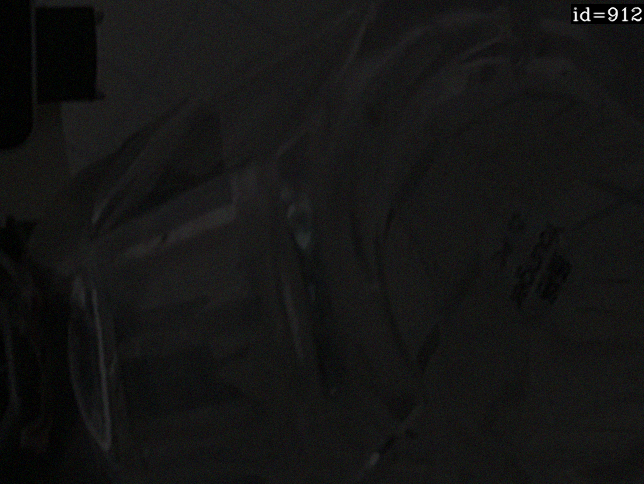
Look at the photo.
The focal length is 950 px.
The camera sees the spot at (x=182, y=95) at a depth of 62.6cm.
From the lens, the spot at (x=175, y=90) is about 62.4cm away.
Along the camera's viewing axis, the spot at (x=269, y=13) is 62.3cm out.
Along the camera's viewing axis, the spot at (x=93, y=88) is 21.8cm out.
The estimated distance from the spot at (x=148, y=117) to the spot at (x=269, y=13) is 10.7cm.
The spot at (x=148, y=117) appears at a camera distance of 62.5cm.
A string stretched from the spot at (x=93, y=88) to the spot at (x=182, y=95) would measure 41.5cm.
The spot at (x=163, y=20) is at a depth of 61.0cm.
